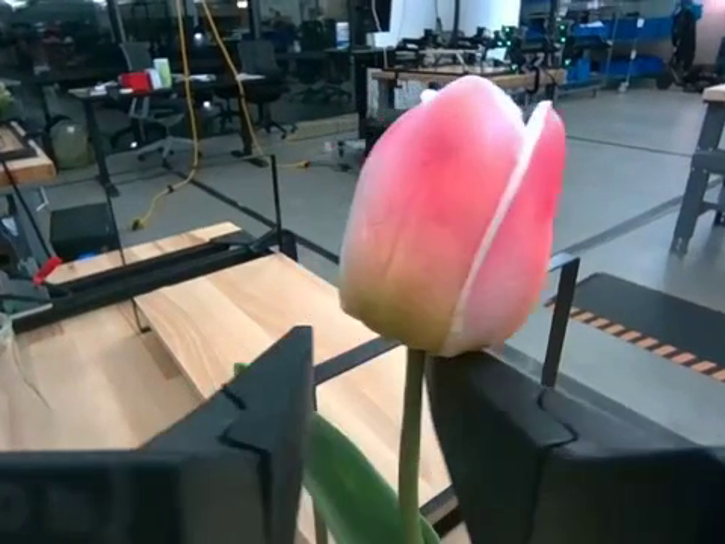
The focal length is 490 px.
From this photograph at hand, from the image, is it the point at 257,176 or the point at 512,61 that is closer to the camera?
the point at 512,61

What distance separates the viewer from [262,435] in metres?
0.062

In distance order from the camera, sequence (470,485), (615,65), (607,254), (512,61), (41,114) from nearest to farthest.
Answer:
(470,485), (607,254), (512,61), (41,114), (615,65)

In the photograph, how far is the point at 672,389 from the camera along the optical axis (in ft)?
5.538

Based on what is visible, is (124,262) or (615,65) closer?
(124,262)

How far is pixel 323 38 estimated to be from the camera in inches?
188.17

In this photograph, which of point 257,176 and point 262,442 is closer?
point 262,442

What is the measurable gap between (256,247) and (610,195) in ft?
10.672

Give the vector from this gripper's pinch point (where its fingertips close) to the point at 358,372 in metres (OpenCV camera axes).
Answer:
(-0.008, 0.071, 0.323)

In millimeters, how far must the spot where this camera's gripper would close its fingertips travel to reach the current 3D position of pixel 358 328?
388

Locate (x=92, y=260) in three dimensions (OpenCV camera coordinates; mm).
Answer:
(-414, -17, 724)

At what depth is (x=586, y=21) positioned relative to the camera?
5.463 m

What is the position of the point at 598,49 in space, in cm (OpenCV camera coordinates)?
(266.3, -252.0, 563.8)

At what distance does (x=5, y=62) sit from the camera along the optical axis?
3.758m

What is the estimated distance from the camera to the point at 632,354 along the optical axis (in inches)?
73.08

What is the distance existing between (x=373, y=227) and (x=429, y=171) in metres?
0.014

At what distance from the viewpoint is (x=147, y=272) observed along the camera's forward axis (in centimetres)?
67.1

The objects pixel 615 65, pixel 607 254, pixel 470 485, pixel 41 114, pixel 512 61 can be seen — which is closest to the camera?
pixel 470 485

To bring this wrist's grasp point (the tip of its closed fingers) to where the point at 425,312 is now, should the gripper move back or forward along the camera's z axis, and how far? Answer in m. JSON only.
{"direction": "back", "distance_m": 0.020}

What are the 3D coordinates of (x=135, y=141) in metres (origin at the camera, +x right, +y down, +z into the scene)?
(-2.156, -1.239, 4.490)

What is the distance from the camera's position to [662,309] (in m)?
2.109

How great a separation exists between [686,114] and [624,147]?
133.2 centimetres

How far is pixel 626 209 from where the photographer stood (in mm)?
3127

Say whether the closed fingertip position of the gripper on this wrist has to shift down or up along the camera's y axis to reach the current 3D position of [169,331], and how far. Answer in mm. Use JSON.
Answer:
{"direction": "down", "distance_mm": 44}

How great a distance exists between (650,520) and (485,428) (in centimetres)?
3.2

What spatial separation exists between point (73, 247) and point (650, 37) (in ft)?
20.488

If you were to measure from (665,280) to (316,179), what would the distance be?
2.510 meters
